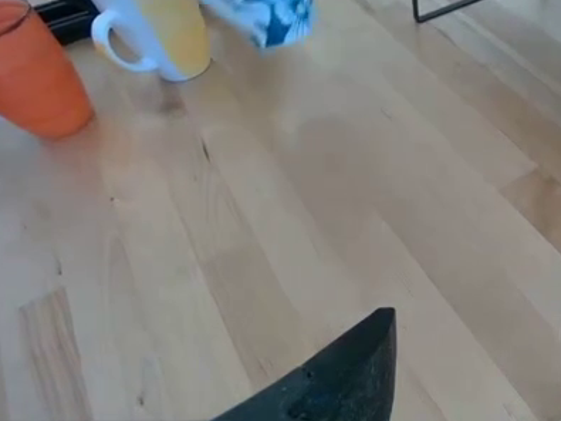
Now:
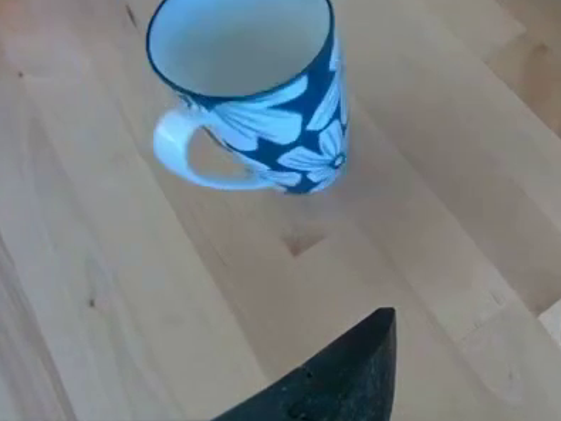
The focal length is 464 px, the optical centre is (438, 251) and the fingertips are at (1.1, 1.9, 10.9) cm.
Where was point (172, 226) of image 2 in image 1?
[218, 331]
